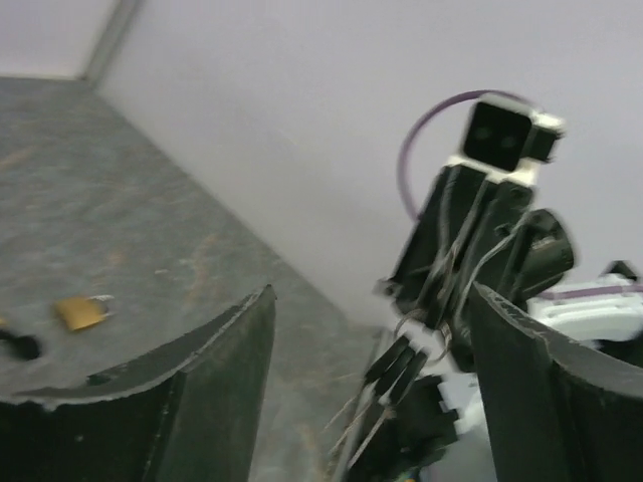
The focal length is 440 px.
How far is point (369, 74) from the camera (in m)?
0.713
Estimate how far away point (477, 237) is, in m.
0.228
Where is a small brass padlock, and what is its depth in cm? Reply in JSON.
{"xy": [79, 311], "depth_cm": 44.3}
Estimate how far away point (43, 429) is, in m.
0.045
